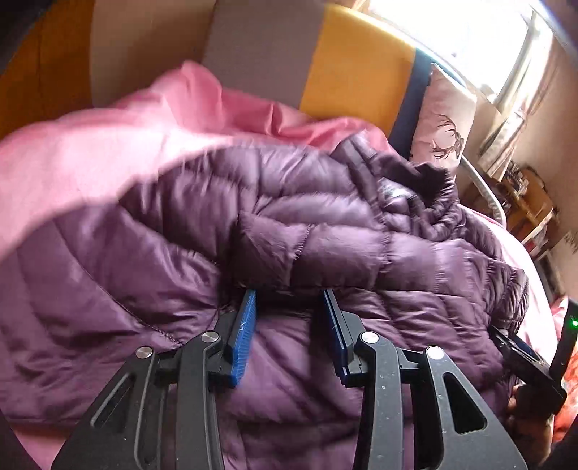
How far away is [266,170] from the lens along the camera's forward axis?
161mm

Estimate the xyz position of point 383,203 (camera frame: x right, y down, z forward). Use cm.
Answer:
(8.6, -3.5, 18.9)

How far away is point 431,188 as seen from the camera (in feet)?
0.781

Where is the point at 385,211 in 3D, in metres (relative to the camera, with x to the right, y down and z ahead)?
(0.086, -0.028, 0.186)

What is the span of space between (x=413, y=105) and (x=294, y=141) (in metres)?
0.530

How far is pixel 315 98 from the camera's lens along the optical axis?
0.663 m

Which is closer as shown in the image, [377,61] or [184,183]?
[184,183]

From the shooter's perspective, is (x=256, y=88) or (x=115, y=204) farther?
(x=256, y=88)

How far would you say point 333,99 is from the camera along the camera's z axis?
66.9 centimetres

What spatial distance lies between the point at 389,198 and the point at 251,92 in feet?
2.203

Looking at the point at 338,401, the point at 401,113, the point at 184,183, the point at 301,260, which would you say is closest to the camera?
the point at 338,401

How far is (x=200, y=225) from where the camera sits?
12.3 cm

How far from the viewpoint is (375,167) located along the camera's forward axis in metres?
0.195

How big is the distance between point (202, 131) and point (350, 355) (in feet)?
2.249

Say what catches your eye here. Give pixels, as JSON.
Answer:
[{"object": "bunched pink sheet", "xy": [108, 137]}]

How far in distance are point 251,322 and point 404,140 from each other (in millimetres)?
939

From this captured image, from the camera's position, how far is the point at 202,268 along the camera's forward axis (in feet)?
0.365

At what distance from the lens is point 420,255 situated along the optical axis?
13.3cm
